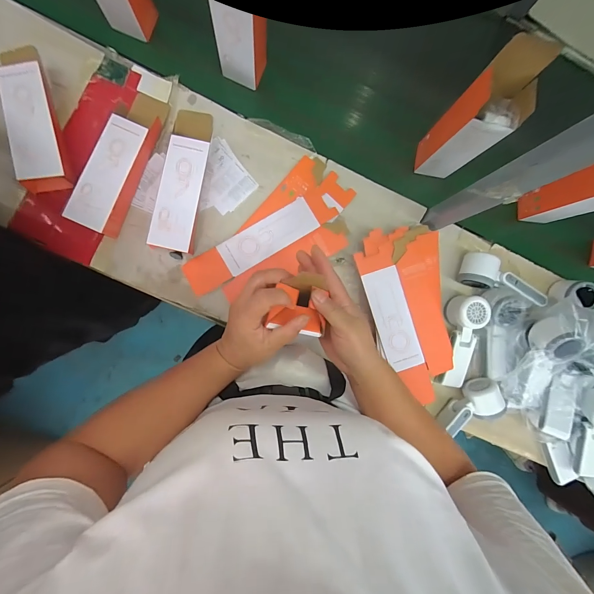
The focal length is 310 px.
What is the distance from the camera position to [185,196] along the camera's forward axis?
0.49 metres

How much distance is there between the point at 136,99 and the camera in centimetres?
53.1

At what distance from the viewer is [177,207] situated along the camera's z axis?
485 millimetres

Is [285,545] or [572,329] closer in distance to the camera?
[285,545]

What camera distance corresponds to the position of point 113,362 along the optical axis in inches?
48.21

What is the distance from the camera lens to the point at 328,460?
0.702 feet

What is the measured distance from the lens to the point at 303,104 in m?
0.71

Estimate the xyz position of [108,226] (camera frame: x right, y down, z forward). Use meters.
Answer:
(-0.293, -0.109, 0.489)

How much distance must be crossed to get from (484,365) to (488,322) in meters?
0.09

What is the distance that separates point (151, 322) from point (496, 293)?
3.811 feet

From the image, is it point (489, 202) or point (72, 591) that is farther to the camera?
point (489, 202)

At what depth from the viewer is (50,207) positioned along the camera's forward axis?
0.52 metres

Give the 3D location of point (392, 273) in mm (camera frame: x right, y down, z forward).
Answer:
(161, -39, 529)

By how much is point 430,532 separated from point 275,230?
0.45 m

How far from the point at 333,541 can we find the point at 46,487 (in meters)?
0.21

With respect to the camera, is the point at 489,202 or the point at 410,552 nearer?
the point at 410,552

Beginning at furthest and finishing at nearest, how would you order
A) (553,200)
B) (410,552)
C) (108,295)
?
(108,295), (553,200), (410,552)

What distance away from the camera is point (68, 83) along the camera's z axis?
20.62 inches

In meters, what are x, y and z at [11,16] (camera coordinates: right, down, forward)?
(-0.467, -0.460, 0.514)

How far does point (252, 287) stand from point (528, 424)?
1.927 ft

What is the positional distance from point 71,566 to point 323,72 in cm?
82.3

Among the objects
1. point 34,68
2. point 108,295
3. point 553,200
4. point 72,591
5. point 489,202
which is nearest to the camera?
point 72,591

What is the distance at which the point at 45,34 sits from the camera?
0.52m
